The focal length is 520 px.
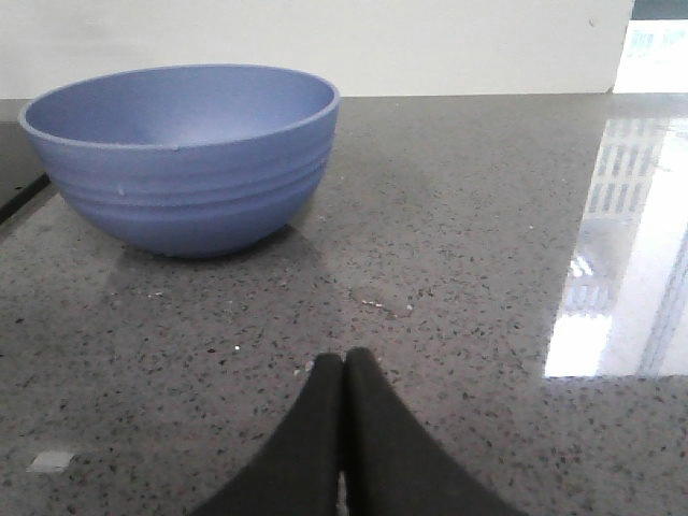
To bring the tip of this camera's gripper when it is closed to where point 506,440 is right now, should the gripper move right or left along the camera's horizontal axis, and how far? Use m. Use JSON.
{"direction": "right", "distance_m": 0.051}

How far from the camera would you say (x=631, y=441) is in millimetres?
173

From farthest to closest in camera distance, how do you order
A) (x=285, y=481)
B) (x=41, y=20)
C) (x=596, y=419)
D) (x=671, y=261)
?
(x=41, y=20) → (x=671, y=261) → (x=596, y=419) → (x=285, y=481)

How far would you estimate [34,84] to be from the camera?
1.751 feet

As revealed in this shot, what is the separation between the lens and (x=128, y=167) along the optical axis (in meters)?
0.193

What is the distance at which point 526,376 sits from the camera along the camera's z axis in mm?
198

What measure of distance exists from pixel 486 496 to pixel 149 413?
0.148 m

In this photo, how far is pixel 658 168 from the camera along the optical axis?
37.4 cm

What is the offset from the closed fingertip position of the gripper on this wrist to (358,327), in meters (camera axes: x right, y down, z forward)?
(0.004, 0.002, 0.105)

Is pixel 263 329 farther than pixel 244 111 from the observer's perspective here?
No

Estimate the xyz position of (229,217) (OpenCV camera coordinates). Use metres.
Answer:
(-0.049, -0.012, 0.218)

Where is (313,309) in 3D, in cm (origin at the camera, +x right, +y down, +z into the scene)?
(-1.5, 2.8, 23.3)

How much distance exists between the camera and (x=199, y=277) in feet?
0.836

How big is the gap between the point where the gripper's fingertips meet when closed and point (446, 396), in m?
0.083

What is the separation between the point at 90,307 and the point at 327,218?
13.3 cm

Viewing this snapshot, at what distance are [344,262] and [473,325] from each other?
0.242 ft

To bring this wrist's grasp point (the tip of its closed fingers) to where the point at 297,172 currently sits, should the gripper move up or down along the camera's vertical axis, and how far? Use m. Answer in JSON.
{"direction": "up", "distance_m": 0.064}

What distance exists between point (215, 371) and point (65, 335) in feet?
0.230

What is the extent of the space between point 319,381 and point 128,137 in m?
0.262

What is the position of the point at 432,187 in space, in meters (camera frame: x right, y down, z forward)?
(0.056, -0.039, 0.348)

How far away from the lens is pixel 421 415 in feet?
0.596

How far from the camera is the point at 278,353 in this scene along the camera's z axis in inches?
8.21

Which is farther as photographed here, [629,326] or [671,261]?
[671,261]

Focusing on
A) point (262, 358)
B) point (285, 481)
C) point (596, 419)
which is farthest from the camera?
point (262, 358)

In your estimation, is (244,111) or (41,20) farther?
(41,20)

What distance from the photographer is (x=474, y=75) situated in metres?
0.549

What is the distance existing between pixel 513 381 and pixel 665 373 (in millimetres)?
58
